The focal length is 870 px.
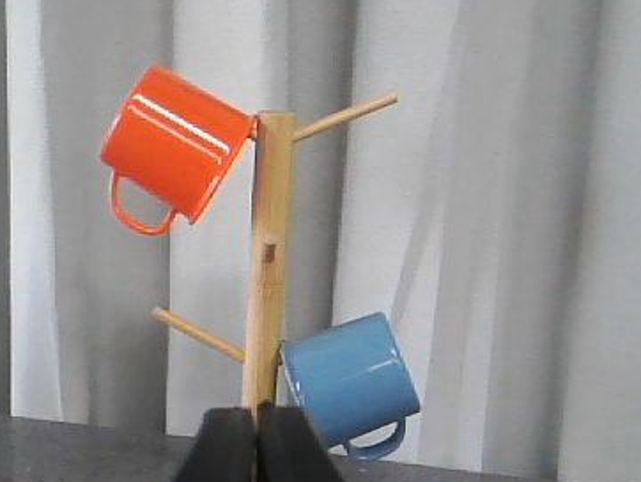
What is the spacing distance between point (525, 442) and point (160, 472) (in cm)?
29.1

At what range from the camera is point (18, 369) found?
0.73m

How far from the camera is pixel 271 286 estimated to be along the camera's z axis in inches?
20.43

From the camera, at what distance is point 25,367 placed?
732 mm

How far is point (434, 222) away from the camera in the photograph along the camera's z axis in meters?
0.65

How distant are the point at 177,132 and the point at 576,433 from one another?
0.41 m

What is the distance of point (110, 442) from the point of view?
0.70 m

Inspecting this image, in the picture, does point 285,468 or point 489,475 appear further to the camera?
point 489,475

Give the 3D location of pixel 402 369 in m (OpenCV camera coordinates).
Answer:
(0.049, 0.077, 0.523)

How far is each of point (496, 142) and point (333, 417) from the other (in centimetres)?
24.4

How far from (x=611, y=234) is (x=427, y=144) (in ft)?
0.48

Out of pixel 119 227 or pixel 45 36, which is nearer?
pixel 45 36

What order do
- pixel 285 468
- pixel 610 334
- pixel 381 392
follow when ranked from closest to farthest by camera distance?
pixel 285 468 → pixel 381 392 → pixel 610 334

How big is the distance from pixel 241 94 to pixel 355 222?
0.13m

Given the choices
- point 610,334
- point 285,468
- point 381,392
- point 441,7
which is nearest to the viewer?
point 285,468

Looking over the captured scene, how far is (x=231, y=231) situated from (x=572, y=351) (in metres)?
0.28

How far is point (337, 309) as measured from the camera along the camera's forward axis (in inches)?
27.23

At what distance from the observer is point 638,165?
0.63 m

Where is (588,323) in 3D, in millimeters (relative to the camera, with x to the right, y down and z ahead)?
(198, 61, 667)

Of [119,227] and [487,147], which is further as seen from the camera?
[119,227]

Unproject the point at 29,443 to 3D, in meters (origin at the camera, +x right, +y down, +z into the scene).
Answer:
(-0.237, 0.165, 0.692)

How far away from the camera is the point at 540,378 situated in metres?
0.70

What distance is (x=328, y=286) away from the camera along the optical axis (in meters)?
0.71
